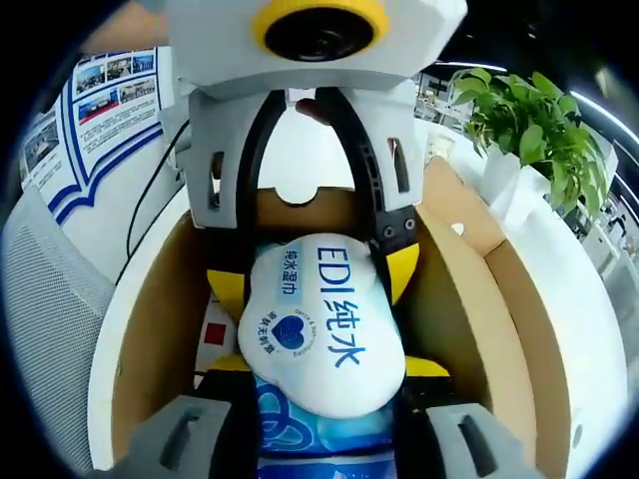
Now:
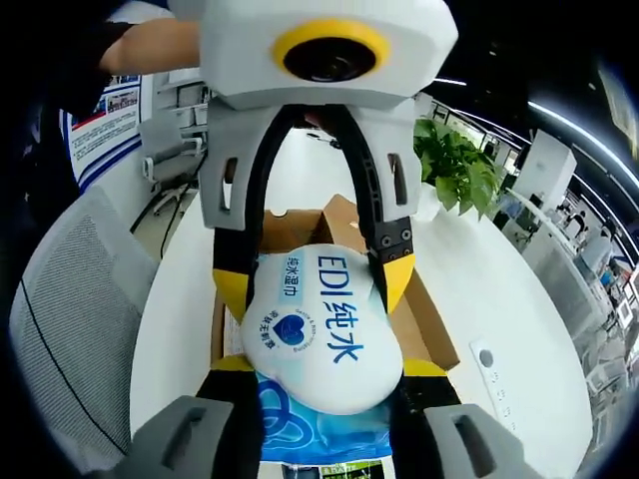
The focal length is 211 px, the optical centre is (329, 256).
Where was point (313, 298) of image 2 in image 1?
moved
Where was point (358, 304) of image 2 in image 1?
moved
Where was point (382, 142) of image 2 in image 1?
moved
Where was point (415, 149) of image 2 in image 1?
[514, 114]
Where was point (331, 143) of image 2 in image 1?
hidden
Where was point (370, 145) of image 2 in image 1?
moved
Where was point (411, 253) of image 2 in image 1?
moved
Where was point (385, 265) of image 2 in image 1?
moved
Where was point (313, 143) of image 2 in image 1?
hidden
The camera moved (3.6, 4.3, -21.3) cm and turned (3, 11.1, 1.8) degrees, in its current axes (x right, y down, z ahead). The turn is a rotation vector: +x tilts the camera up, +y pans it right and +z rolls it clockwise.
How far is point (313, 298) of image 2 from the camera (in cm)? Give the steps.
In image 1: it moved, so can't triangulate
Depth by eye ≈ 10.1 cm
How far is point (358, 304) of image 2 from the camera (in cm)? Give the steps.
In image 1: it moved, so can't triangulate
Depth by eye ≈ 10.2 cm
